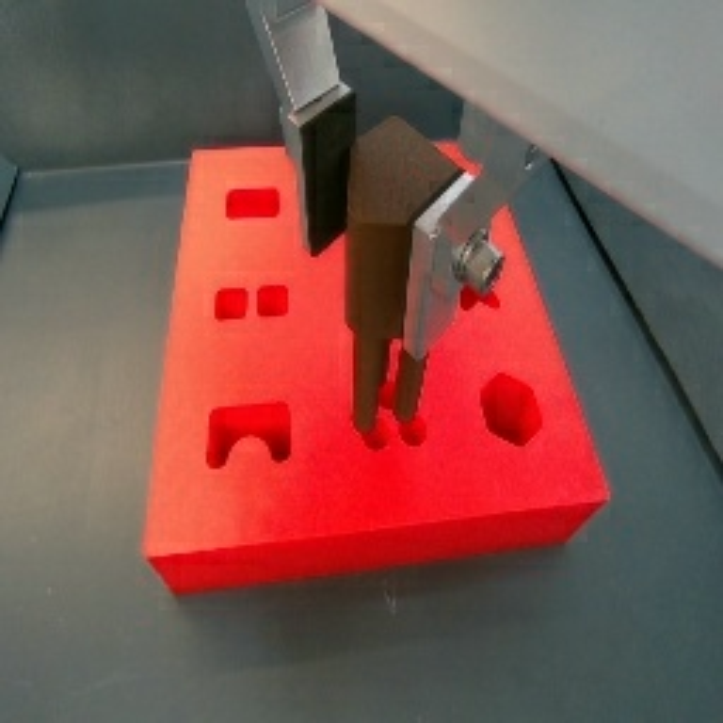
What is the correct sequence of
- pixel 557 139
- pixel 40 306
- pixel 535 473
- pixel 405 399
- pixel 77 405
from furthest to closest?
pixel 40 306
pixel 77 405
pixel 535 473
pixel 405 399
pixel 557 139

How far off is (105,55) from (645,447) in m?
0.459

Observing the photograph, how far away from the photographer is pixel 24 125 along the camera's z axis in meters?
0.361

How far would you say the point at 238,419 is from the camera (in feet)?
0.784

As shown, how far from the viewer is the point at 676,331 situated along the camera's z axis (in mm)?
322

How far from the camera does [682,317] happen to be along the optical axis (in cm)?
32.2

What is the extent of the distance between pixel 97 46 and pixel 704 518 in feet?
1.650

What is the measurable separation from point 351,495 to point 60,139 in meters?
0.350

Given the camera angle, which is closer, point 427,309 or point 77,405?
point 427,309

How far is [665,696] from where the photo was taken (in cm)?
23.0

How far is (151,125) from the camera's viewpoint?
380 millimetres

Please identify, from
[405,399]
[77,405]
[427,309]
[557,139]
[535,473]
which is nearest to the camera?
[557,139]

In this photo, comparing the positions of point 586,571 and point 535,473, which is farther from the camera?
point 586,571

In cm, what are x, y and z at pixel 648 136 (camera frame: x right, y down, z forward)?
(4.1, -2.3, 6.0)

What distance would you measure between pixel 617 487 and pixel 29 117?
49.1cm

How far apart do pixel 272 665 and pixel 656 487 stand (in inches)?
9.92

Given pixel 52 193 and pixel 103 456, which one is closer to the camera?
pixel 103 456

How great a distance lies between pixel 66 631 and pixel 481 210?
0.251 metres

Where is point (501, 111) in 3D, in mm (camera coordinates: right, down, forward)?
(25, -32, 74)

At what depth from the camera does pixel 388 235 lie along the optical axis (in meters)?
0.129

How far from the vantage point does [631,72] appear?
2.33 inches

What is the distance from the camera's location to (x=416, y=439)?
24.4 cm

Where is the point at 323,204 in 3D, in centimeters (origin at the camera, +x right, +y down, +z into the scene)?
(-1.0, -4.0, 15.1)
